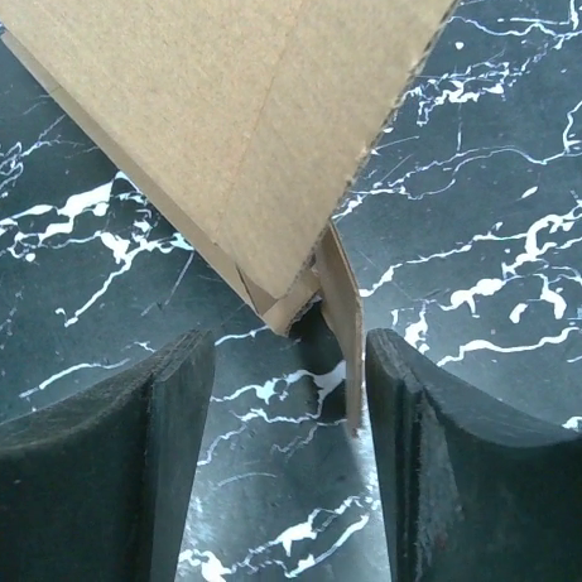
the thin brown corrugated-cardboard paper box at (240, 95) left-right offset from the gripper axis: left 0.5 centimetres
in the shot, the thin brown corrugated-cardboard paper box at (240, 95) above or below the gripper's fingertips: above
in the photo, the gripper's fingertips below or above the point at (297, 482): above
